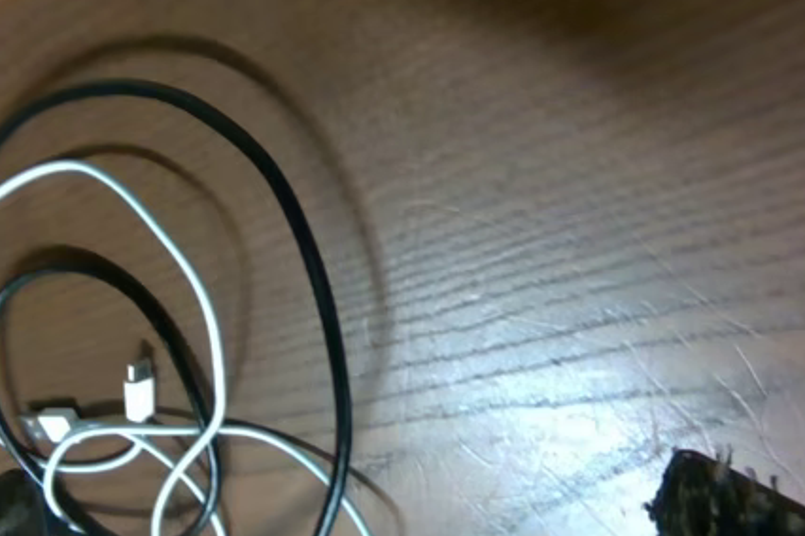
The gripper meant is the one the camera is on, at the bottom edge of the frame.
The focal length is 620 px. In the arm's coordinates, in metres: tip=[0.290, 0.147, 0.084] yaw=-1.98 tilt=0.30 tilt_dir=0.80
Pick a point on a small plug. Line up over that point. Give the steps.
Small plug: pixel (138, 385)
Where the gripper would land: (424, 323)
Offset right in the picture ≈ -0.096 m
Offset up in the picture ≈ -0.032 m
Picture right, in the arm's axes = (cos(yaw), sin(yaw)) = (cos(-1.98), sin(-1.98)) = (-0.398, -0.917)
Picture up, in the arm's axes = (-sin(yaw), cos(yaw)) = (0.917, -0.398)
Move = offset right * picture right + offset up * picture up = -0.096 * (-0.398, -0.917) + (-0.032) * (0.917, -0.398) = (0.009, 0.101) m
New position = tip + move = (0.290, 0.147) + (0.009, 0.101) = (0.299, 0.248) m
Distance to move = sqrt(0.009^2 + 0.101^2) = 0.101 m
Lined up already (within 0.02 m)? 0.101 >= 0.02, so no
